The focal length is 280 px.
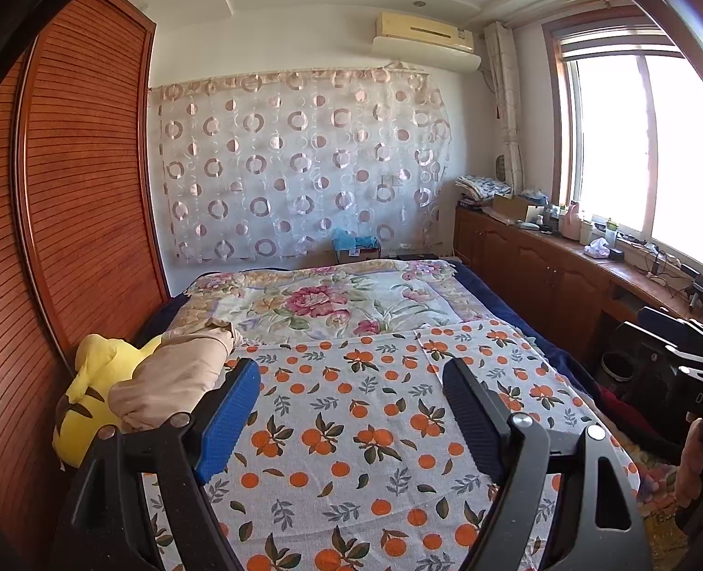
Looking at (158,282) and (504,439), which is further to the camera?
(158,282)

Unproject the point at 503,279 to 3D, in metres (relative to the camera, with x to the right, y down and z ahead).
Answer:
(0.973, -0.044, 1.638)

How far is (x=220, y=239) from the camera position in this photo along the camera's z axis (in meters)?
1.88

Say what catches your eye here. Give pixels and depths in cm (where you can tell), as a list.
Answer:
- beige garment (174, 378): 32.5 cm
- orange-print cloth (358, 424): 31.8 cm
- floral blanket (340, 299): 116.3 cm
- wooden slatted wardrobe (82, 189)
- yellow plush toy (87, 396)
- low wooden cabinet (542, 258): 130.5 cm

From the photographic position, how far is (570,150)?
1.33 metres

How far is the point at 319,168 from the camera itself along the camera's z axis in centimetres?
183.9

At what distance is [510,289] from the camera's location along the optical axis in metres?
1.58

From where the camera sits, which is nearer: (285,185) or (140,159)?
(140,159)

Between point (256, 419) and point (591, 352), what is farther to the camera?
point (591, 352)

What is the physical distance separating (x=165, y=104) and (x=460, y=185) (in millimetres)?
2273

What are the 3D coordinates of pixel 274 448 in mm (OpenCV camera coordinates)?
(-88, 187, 279)

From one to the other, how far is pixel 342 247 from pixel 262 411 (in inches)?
66.62

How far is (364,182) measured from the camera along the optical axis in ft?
6.33

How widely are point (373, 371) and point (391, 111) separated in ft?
6.33

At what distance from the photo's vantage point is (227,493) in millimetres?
215

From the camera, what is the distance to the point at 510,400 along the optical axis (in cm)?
33.2

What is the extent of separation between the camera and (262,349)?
45.2 cm

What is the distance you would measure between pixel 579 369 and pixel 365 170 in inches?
69.17
